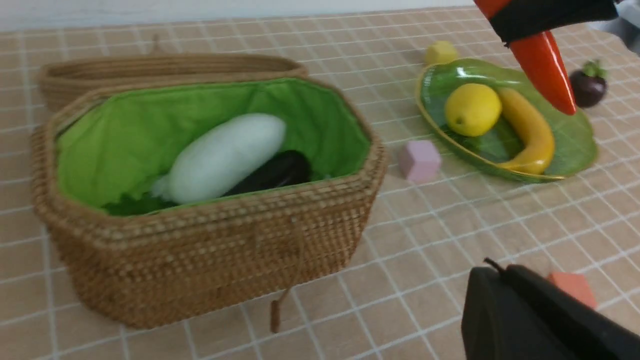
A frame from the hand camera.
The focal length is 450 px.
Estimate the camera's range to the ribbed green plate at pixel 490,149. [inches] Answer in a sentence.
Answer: From the viewpoint of this photo, the ribbed green plate at pixel 490,149 is 24.8 inches away.
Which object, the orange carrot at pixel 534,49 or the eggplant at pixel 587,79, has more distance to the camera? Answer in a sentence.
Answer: Depth comparison of the orange carrot at pixel 534,49 and the eggplant at pixel 587,79: the farther is the eggplant.
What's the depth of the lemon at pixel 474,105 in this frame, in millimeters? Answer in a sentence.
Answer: In camera coordinates, the lemon at pixel 474,105 has a depth of 589 millimeters.
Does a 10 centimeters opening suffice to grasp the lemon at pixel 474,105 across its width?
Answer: Yes.
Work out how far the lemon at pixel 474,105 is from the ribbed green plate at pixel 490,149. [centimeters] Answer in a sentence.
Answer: Measured point to point, the lemon at pixel 474,105 and the ribbed green plate at pixel 490,149 are 7.7 centimeters apart.
